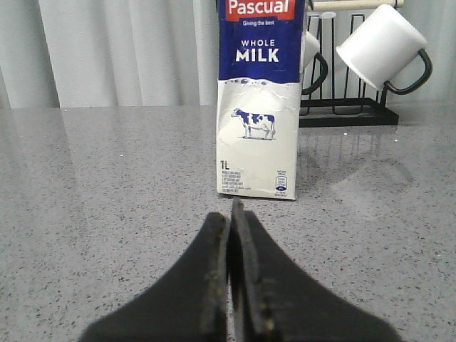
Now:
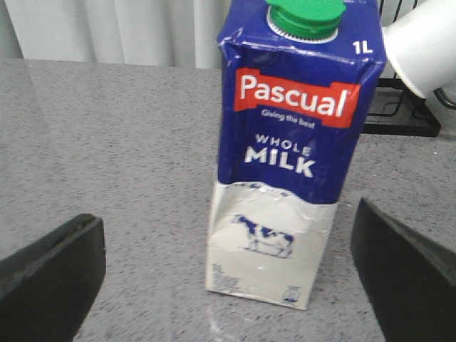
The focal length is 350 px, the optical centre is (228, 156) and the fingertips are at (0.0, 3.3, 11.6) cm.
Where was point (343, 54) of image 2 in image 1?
out of view
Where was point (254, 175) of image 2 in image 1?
[243, 72]
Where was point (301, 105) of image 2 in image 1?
[264, 10]
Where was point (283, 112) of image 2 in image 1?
[255, 20]
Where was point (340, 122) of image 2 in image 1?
[287, 15]
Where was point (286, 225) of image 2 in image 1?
[268, 108]
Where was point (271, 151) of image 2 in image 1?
[252, 50]
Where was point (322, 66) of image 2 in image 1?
out of view
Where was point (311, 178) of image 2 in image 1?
[278, 62]
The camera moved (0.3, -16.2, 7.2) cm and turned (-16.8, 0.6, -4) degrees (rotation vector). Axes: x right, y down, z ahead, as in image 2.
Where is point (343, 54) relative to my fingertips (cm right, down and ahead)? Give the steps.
Same point in image 1: out of view, so can't triangulate
Depth by eye: about 14.7 cm
Right of the camera = (x - centre x) * depth / focal length = (343 - 228) * 14.7 / 350 = 4.8 cm
Down from the camera = (y - centre y) * depth / focal length = (54 - 156) * 14.7 / 350 = -4.3 cm
Offset = (right, down, depth) - fingertips = (4.8, -4.3, 14.7) - (0.0, 3.3, 11.6) = (4.8, -7.6, 3.1) cm
Between the fingers? no
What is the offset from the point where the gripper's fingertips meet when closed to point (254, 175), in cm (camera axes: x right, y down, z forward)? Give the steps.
Same point in image 1: (243, 72)
Lens distortion: small
Without the rotation = (243, 72) rotated by (16.8, -0.6, 4) degrees = (251, -47)
Disparity in y = -47 - 175 = -222 px
Pixels from centre = -47 - 156 = -203 px
Depth = (focal length * move down - pixels from centre * move ahead) / disparity = (350 * (-16.2) - (-203) * 7.2) / (-222) = (-5670 - (-1461.6)) / (-222) = -4208.4 / (-222) = 19.0 cm
Right of the camera = (x - centre x) * depth / focal length = (254 - 228) * 19.0 / 350 = 1.4 cm
Down from the camera = (y - centre y) * depth / focal length = (175 - 156) * 19.0 / 350 = 1.0 cm
Offset = (right, down, depth) - fingertips = (1.4, 1.0, 19.0) - (0.0, 3.3, 11.6) = (1.4, -2.3, 7.4) cm
Between the fingers? no
